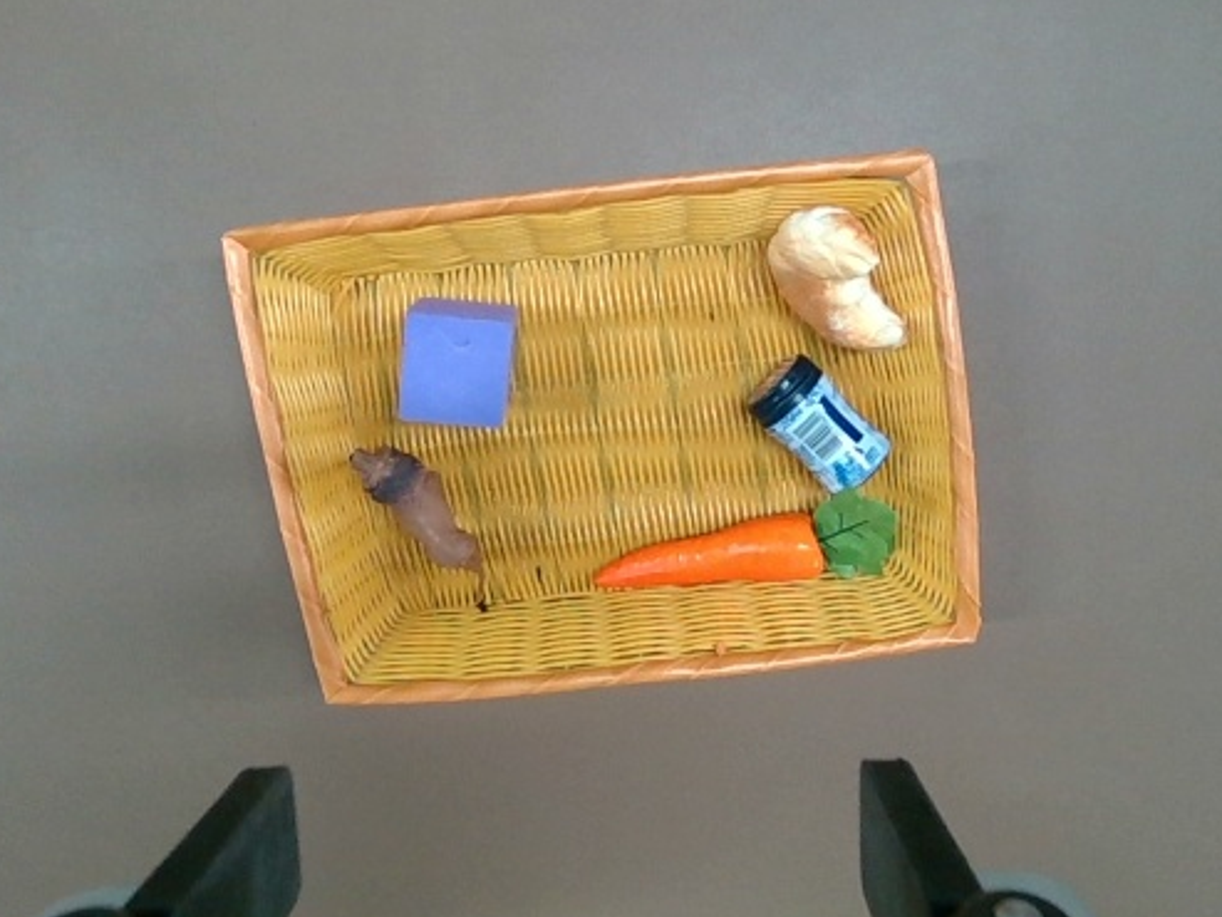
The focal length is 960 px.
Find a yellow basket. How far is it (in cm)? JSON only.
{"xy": [591, 670], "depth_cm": 56.8}
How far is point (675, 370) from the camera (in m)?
0.60
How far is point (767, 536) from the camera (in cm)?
58.5
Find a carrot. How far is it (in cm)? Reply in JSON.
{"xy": [717, 553], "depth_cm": 59.0}
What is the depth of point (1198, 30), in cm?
56.4
